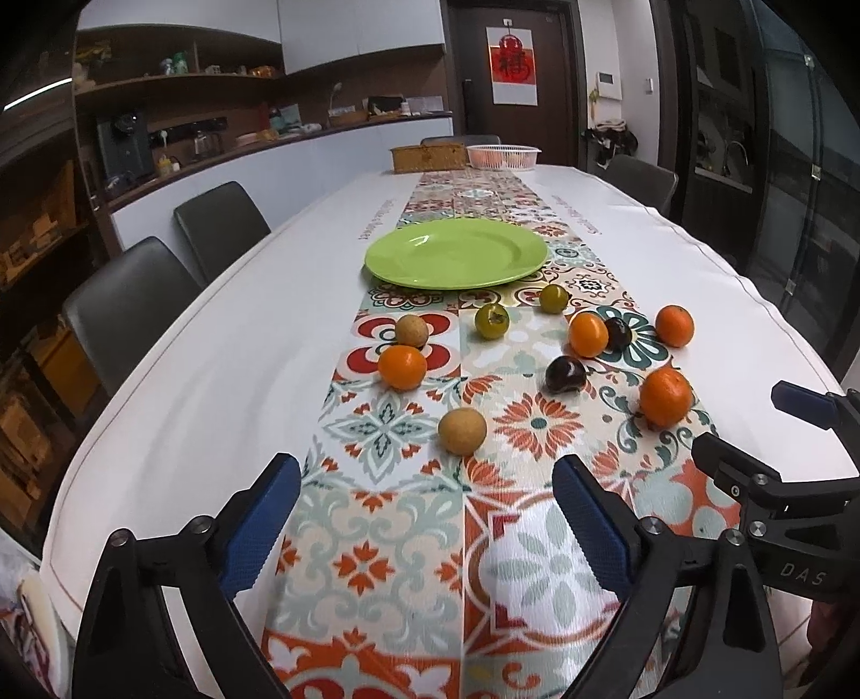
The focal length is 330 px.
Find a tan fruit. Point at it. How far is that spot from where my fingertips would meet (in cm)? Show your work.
Where the fingertips would meet: at (425, 451), depth ≈ 13.1 cm
Tan fruit: at (462, 431), depth ≈ 17.8 cm
Forward = object depth - fingertip depth = 17.8 - 13.1 = 4.7 cm
Right of the fingertips ≈ 2.0 cm
Down from the fingertips ≈ 0.1 cm
Straight-line distance = √(forward² + right² + down²) = √(4.7² + 2.0² + 0.1²) = 5.1 cm
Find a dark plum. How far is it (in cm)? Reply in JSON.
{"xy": [618, 333], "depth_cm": 22.9}
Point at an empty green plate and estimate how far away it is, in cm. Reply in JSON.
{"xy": [457, 254], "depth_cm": 39.3}
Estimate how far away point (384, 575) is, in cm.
13.8
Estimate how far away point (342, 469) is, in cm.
18.8
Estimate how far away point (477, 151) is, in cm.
93.5
